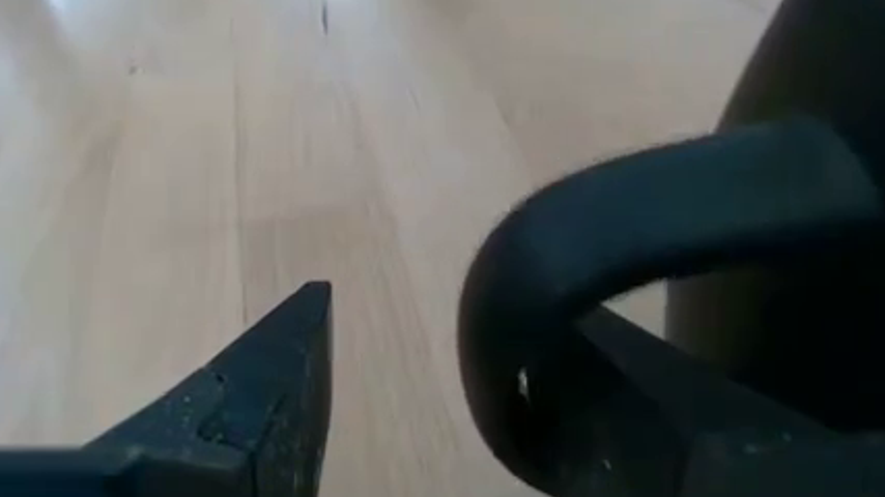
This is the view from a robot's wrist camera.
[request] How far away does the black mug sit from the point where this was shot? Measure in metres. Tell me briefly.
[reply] Approximately 0.06 meters.
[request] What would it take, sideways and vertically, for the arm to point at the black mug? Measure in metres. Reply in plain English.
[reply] Needs 0.03 meters right and 0.03 meters up to point at the black mug.
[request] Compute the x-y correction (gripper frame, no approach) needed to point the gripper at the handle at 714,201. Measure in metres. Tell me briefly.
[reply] The offset is 0.02 meters right and 0.03 meters up.
